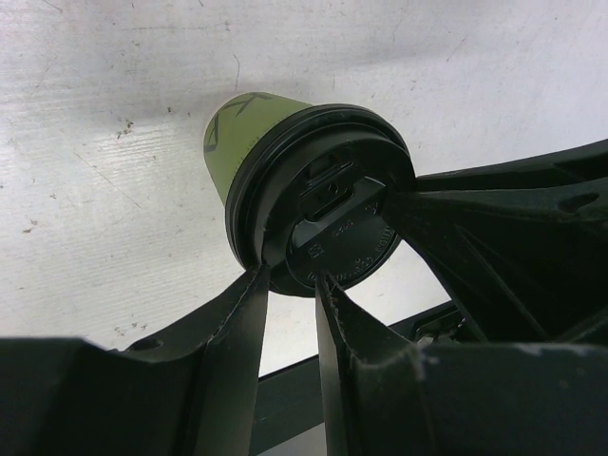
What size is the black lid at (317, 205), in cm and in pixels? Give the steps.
True size ≈ 7.5 cm
Edge pixels: (268, 263), (388, 124)
Apparent size = √((388 - 268)² + (263 - 124)²) = 184 px
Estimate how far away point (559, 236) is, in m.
0.10
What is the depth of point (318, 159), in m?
0.13
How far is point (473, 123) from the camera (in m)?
0.34
